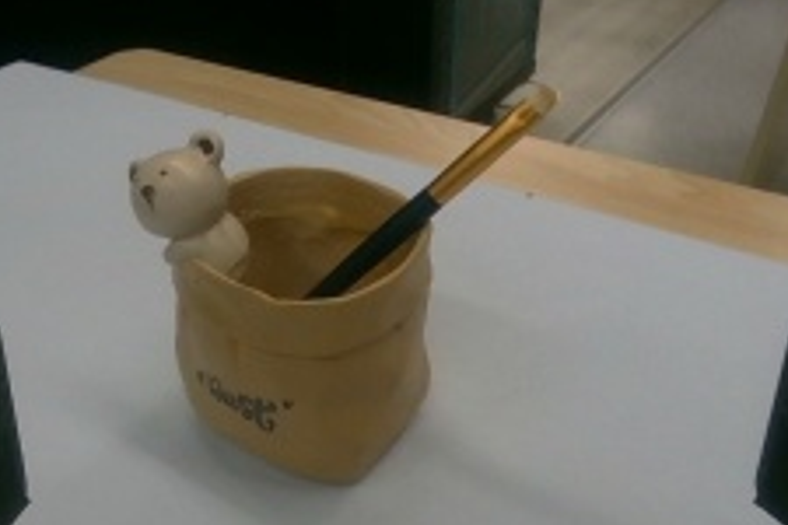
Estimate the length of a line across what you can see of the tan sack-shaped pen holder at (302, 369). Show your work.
Real size ≈ 9.9 cm
Edges: (302, 169), (302, 474)
Size in the image = 474 - 169 = 305 px
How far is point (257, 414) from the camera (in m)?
0.23
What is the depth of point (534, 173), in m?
0.44
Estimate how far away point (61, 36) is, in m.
1.16
